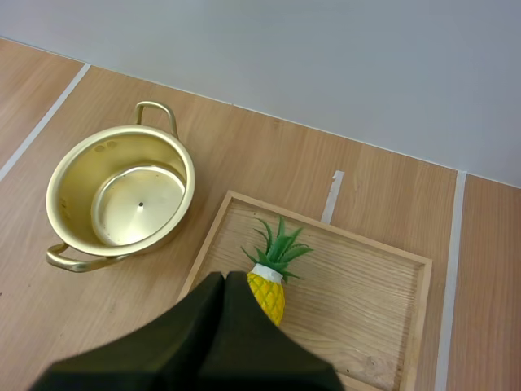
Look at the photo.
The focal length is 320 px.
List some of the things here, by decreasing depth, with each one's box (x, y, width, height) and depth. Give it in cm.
gold metal pot: [46, 102, 149, 170]; 42.4 cm
wooden tray: [180, 192, 251, 199]; 36.2 cm
yellow toy pineapple: [241, 216, 72, 110]; 32.2 cm

